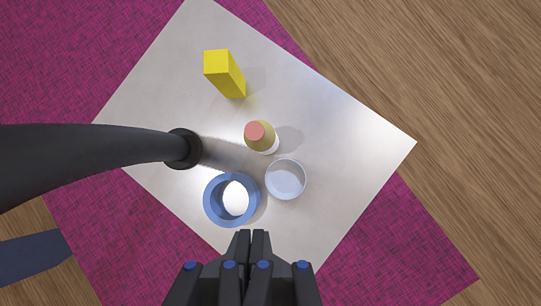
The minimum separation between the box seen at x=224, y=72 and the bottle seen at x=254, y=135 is 8.2 centimetres.
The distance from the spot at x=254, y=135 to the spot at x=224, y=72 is 12.1 centimetres.
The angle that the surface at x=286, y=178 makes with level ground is 0 degrees.
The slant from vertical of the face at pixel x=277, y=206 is 90 degrees.
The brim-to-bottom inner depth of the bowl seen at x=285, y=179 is 1.8 centimetres.
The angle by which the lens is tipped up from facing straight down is 8 degrees.
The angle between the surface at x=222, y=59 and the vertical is 90 degrees.
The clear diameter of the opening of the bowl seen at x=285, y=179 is 7.9 centimetres.
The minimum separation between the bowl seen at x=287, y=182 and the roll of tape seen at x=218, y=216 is 2.0 centimetres.
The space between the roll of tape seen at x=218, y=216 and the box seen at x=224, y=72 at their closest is 16.0 centimetres.
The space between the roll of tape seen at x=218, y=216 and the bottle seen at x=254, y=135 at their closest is 5.4 centimetres.
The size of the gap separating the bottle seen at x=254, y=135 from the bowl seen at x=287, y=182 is 1.7 centimetres.
